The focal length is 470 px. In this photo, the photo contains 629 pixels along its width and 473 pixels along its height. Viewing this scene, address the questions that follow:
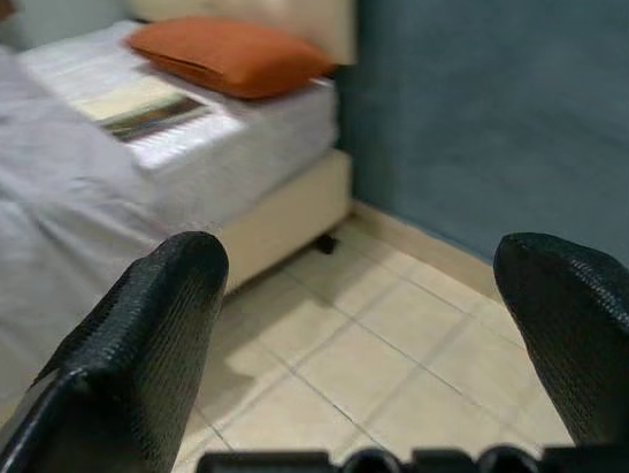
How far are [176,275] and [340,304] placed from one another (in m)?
1.033

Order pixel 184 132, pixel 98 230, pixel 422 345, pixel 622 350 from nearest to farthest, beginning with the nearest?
pixel 622 350, pixel 98 230, pixel 184 132, pixel 422 345

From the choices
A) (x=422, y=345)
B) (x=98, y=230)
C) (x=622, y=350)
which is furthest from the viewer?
(x=422, y=345)

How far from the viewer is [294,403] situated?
3.013 ft

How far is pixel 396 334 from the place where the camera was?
40.13 inches

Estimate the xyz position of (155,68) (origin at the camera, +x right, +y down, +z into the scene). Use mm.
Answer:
(-365, -386, 1071)

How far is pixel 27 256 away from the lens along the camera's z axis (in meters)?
0.671

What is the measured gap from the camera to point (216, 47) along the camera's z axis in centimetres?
88.0

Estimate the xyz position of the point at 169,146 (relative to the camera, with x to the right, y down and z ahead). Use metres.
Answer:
(-0.252, -0.157, 0.817)

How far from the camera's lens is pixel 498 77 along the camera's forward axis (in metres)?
0.819

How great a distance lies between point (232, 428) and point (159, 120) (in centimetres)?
59.1

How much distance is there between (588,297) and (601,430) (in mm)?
19

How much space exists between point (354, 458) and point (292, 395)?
92.4 centimetres

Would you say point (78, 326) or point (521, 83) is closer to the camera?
point (78, 326)

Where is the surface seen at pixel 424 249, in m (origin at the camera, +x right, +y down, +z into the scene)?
(0.277, 0.031, 1.162)

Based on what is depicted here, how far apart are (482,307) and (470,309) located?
0.088 ft

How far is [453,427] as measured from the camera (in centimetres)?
85.2

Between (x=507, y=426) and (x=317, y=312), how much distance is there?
1.476ft

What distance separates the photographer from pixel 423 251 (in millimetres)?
1171

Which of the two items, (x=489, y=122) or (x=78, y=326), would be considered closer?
(x=78, y=326)

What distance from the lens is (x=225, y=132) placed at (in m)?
0.858

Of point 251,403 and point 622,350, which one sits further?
point 251,403

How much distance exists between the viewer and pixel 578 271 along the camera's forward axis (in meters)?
0.072
